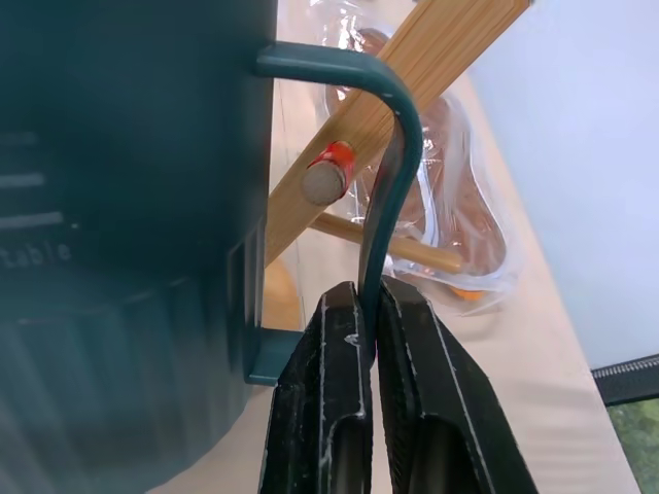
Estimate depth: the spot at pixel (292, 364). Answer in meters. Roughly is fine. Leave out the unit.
0.07

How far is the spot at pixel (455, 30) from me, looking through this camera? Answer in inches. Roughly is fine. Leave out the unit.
4

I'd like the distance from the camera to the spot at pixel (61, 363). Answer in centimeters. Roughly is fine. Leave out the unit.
7

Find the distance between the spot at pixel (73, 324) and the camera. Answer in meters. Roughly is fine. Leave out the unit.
0.07

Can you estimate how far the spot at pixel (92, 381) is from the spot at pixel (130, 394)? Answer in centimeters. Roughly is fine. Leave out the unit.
1

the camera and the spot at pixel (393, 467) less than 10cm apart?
yes

